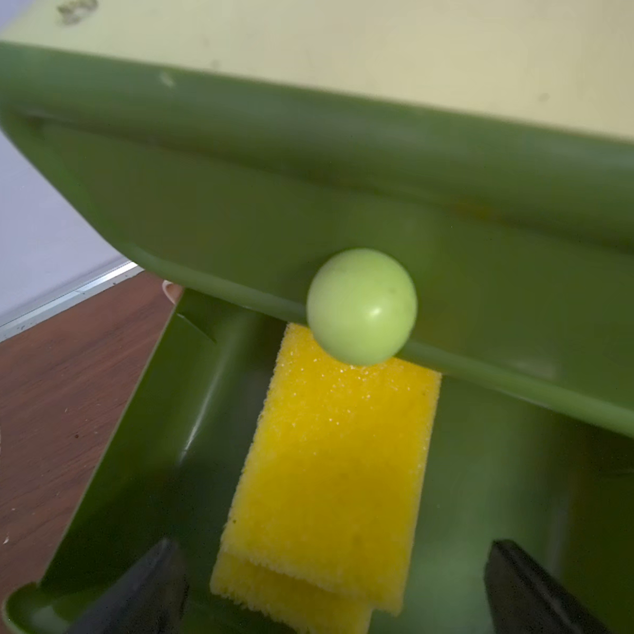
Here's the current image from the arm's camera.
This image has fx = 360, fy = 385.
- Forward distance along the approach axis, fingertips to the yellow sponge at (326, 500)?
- 2.9 cm
